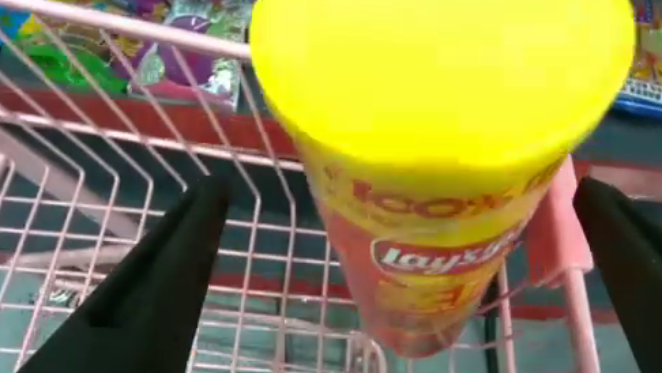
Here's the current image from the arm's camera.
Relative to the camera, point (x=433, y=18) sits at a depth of 8.8 centimeters.
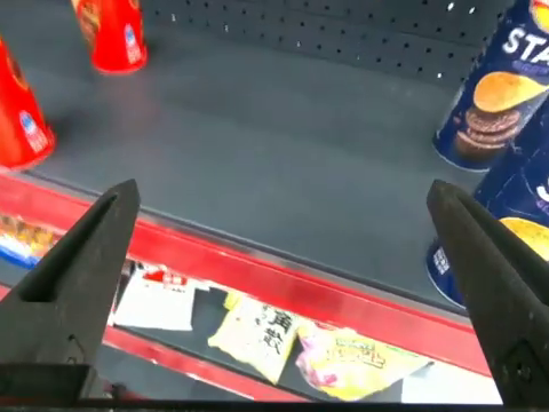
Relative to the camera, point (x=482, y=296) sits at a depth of 9.8 centimeters.
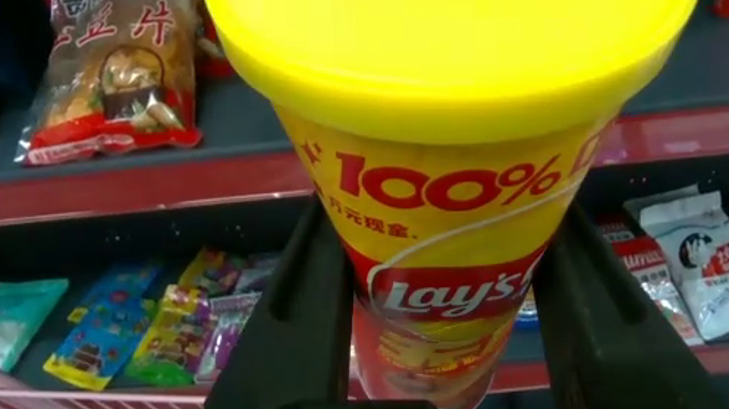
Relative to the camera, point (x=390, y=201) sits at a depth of 6.4 centimeters.
